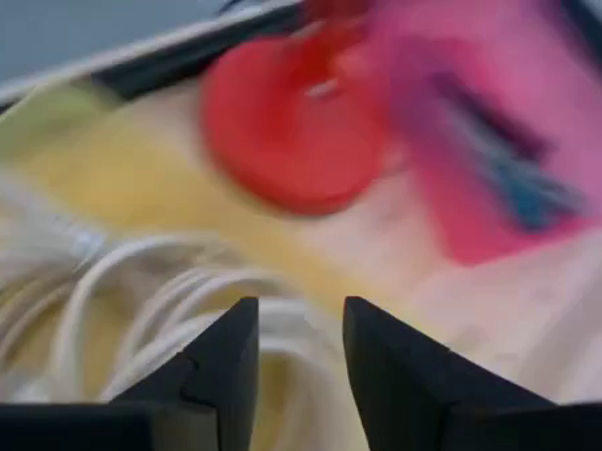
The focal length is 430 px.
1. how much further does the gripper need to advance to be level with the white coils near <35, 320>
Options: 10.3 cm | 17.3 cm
10.3 cm
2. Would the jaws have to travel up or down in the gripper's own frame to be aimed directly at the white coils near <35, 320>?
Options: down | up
down
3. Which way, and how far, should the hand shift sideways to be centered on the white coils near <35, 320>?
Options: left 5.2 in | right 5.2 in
left 5.2 in
